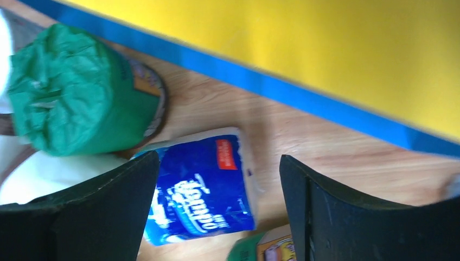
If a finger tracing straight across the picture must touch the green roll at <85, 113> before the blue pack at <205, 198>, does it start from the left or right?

left

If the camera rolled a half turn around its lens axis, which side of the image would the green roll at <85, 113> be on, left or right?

right

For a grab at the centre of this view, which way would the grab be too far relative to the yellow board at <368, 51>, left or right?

left

